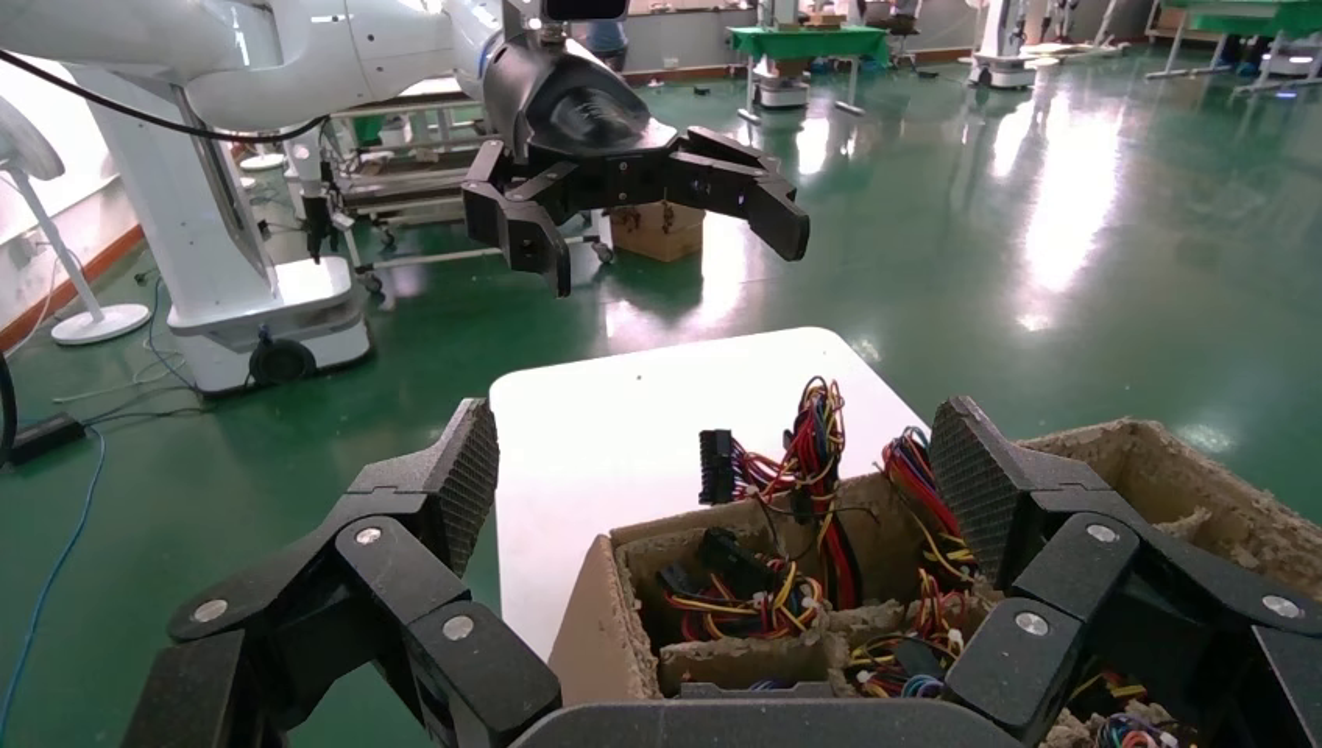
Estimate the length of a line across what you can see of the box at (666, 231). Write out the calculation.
Physical size: about 43.2 cm
Opposite edges: (611, 231), (702, 231)
Size in the image = 702 - 611 = 91 px
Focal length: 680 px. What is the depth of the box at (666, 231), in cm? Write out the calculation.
Distance = focal length * physical size / size in the image = 680 * 43.2 / 91 = 322.8 cm
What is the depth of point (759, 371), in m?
1.034
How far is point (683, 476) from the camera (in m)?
0.830
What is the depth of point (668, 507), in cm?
78.4
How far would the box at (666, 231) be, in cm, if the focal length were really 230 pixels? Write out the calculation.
Distance = focal length * physical size / size in the image = 230 * 43.2 / 91 = 109.2 cm
